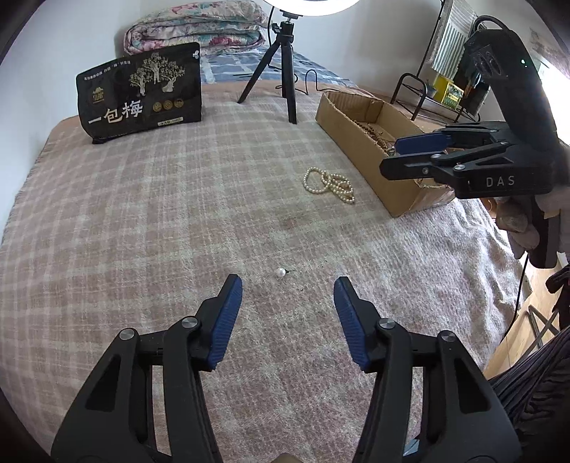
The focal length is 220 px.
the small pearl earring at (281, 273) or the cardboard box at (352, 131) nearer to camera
small pearl earring
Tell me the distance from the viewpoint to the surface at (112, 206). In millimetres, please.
203
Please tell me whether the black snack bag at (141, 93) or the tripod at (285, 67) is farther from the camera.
tripod
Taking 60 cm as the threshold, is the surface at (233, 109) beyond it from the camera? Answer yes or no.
no
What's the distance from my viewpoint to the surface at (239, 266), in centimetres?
19.1
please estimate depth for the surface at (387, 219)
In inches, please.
10.1
